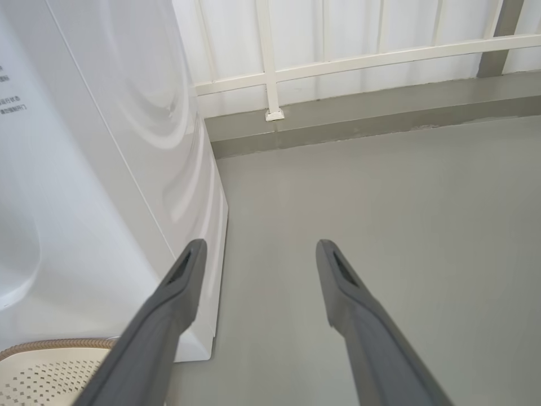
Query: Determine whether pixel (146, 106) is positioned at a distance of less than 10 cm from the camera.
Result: nope
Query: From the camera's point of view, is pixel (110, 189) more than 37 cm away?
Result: nope
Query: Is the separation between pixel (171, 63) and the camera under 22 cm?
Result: nope
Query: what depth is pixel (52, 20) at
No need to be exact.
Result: 21 cm
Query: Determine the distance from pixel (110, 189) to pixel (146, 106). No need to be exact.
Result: 15 cm
